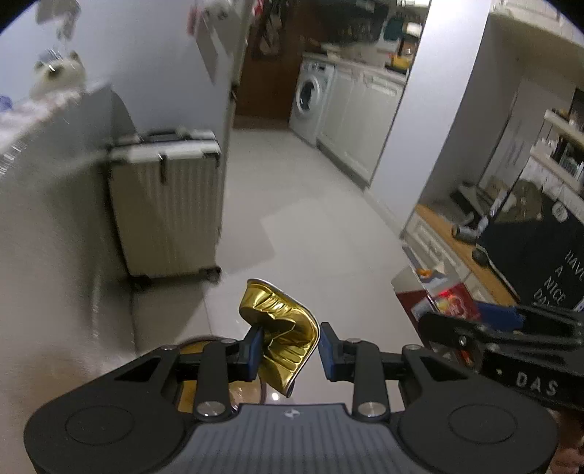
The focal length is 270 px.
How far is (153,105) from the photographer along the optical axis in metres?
0.672

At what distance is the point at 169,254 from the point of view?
860 mm

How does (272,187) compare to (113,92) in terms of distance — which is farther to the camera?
(272,187)

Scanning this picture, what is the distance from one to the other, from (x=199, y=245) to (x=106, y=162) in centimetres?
42.2

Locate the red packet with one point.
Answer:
[449, 303]

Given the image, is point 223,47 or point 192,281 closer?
point 223,47

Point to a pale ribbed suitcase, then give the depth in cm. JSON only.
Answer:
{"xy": [166, 204], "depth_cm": 72.5}

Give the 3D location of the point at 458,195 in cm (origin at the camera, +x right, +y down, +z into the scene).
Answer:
(97.2, -41.1, 133.6)

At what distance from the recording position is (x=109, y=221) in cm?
66.1

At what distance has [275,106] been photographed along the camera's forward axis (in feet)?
8.466

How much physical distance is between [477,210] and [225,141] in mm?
1336

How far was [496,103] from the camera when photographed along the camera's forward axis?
0.937m

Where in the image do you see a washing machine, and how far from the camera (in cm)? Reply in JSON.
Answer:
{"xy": [308, 100], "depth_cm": 217.8}

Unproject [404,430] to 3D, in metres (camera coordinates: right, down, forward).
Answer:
(0.027, 0.039, 0.052)

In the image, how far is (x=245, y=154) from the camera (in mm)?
1956

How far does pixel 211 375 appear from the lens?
0.244 feet

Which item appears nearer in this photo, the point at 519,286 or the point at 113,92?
the point at 113,92

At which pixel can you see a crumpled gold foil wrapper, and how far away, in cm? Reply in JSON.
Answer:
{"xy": [283, 328], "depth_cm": 13.0}

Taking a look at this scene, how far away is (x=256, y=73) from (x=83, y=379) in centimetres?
289.4

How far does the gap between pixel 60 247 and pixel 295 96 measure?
2.640 m

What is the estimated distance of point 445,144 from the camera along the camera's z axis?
1.104 m
